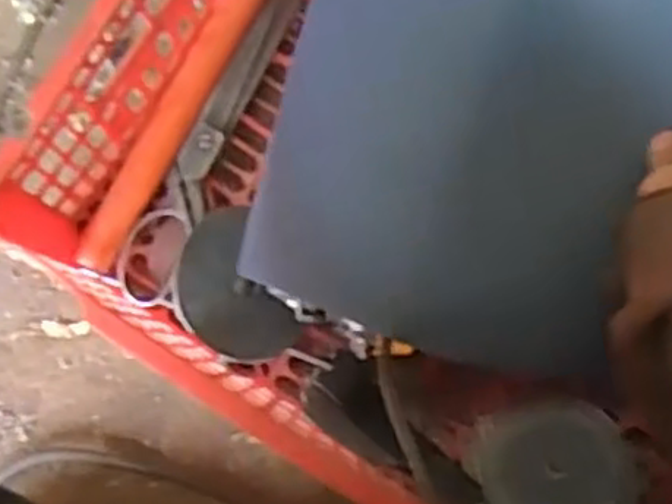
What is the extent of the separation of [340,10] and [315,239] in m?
0.127

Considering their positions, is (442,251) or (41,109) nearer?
(41,109)

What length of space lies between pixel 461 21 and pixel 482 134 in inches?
2.44

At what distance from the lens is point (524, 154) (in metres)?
0.536

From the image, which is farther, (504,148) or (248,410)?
(504,148)

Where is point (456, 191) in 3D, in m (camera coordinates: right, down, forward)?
(0.066, -0.033, 0.542)

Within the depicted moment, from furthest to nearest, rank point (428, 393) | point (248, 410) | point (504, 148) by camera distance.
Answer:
point (428, 393)
point (504, 148)
point (248, 410)

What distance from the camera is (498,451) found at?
22.99 inches

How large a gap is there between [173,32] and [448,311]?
0.225 m

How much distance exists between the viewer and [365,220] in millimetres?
542

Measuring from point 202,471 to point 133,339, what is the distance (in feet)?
0.521

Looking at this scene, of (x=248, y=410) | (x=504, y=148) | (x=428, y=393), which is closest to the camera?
(x=248, y=410)

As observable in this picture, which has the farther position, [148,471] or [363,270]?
[148,471]

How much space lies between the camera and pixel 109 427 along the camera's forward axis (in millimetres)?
599

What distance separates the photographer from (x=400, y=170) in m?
0.545

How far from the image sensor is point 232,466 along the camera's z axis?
1.989ft

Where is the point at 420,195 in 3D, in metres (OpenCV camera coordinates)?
(0.047, -0.031, 0.544)

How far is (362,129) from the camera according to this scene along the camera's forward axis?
546 millimetres

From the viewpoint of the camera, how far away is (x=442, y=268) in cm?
54.4

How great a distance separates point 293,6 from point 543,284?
0.239 m

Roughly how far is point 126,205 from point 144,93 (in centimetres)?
7.0

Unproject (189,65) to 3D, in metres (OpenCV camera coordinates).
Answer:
(-0.091, -0.115, 0.605)

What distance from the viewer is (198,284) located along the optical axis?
22.54 inches
